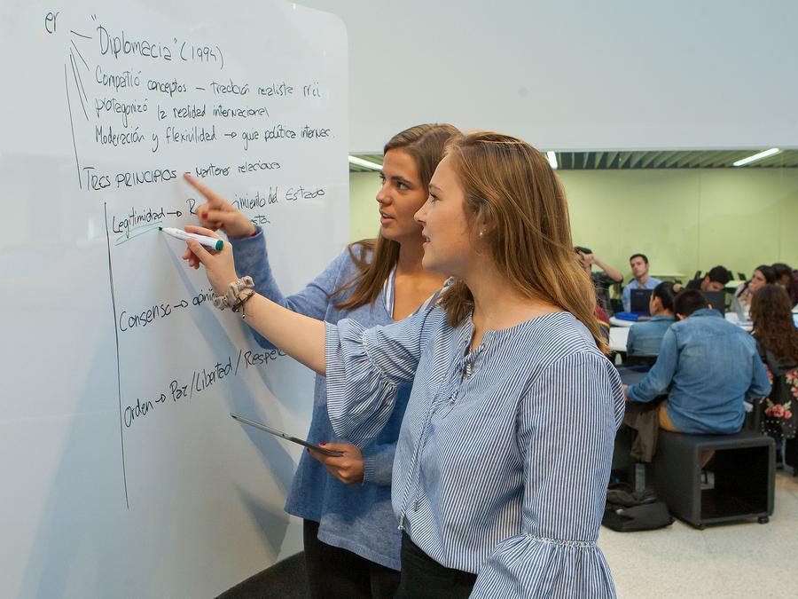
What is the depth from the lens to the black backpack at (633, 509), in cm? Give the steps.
Edge pixels: (602, 518), (673, 519)
Real size across the line of sight ~ 36.2 cm
Size in pixels = sqrt((673 - 602)**2 + (519 - 518)**2) = 71 px
Focal length ~ 750 px
Distance from the camera = focal length * real size / size in pixels = 750 * 36.2 / 71 = 382.4 cm
